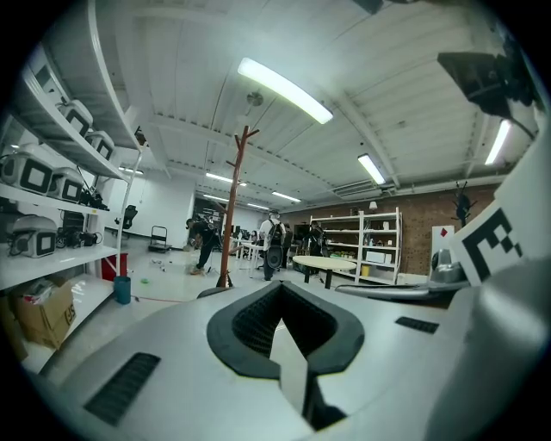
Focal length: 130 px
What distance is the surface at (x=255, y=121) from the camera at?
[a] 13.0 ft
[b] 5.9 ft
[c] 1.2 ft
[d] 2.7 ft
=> b
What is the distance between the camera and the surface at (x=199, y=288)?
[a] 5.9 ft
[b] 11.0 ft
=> a
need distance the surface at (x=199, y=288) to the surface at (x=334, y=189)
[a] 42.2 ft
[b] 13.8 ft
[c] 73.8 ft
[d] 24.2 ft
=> b
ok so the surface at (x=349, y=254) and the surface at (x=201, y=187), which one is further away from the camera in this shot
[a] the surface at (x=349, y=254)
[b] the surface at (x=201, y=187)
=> b
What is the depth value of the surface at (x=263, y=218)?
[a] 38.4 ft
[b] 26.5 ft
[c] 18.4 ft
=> c
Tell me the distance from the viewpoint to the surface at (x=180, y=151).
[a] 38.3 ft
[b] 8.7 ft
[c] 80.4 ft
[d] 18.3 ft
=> b
